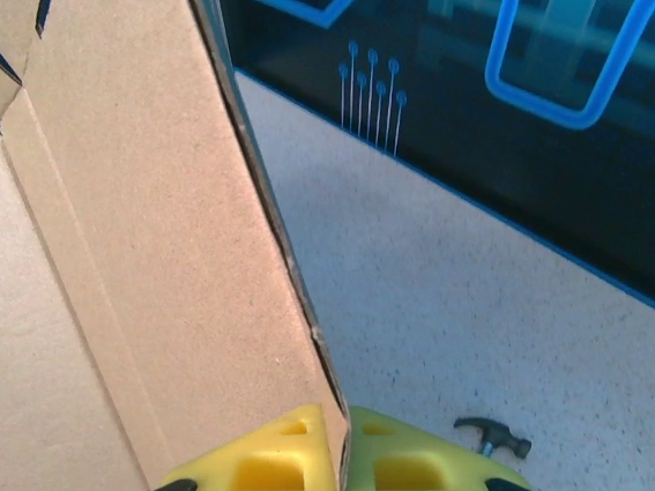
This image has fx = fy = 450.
Query: hey which is further back, the spot at pixel column 496, row 230 or the spot at pixel column 574, row 333
Result: The spot at pixel column 496, row 230.
Query: the spot at pixel column 574, row 483 further than 50cm from cam
Return a boolean.
Result: False
Query: is the spot at pixel column 649, row 344 behind the spot at pixel column 272, row 126 depth-wise
Return a boolean.
Result: False
Query: What's the depth to the spot at pixel column 359, row 312?
Result: About 49.7cm.
Query: Can you tell how far the spot at pixel column 593, row 456 is from the camera?
Result: About 38.8cm.
